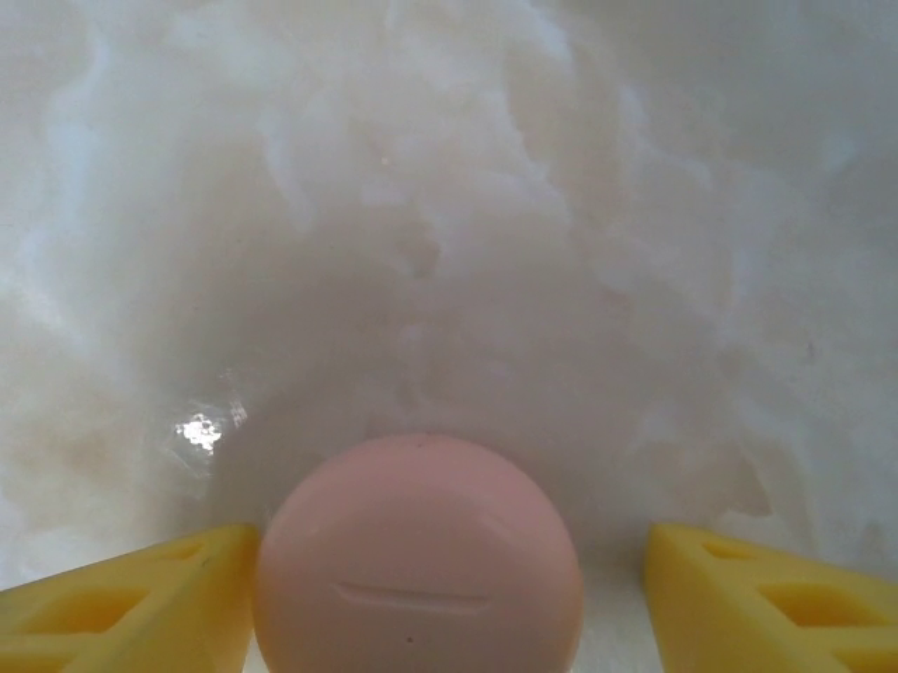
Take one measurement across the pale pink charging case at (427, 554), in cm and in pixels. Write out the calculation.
Actual size ≈ 4.5 cm
Edges: (261, 554), (575, 554)
Size in the image = 575 − 261 = 314 px
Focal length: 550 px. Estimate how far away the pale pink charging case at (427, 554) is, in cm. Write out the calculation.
Depth = focal length × actual size ÷ size in the image = 550 × 4.5 ÷ 314 = 7.9 cm
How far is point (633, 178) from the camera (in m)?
0.086
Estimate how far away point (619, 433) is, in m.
0.091
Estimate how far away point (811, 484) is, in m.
0.091
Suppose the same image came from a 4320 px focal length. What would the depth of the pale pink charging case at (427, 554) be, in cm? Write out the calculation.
Depth = focal length × actual size ÷ size in the image = 4320 × 4.5 ÷ 314 = 61.9 cm
